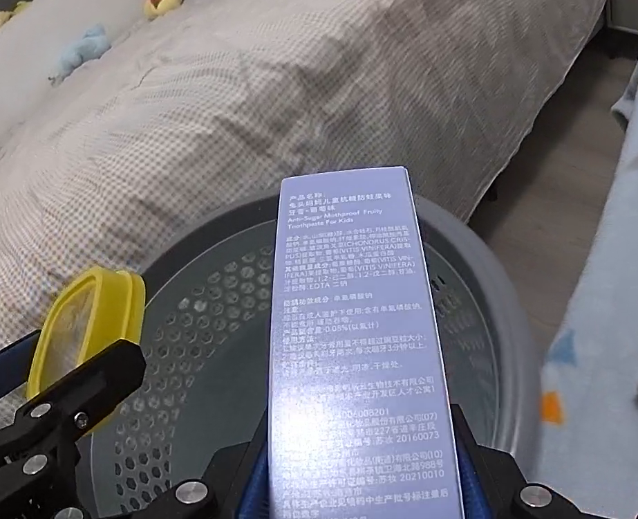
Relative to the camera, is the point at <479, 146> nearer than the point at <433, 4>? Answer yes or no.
No.

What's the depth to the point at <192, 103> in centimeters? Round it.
35 centimetres.

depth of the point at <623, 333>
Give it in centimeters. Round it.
15 centimetres.

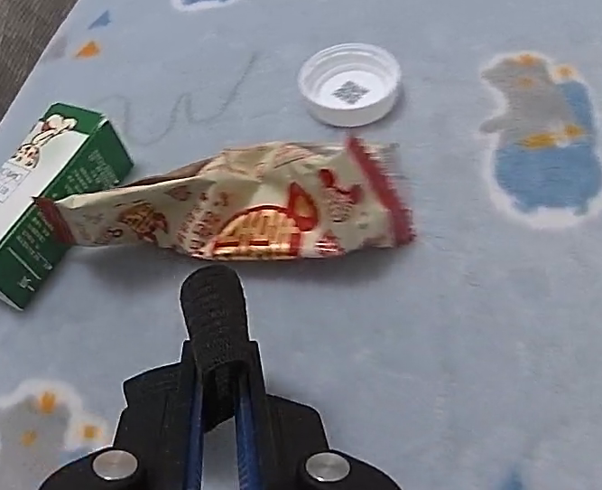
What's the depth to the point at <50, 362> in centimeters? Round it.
18 centimetres.

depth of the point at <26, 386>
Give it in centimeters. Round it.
17 centimetres.

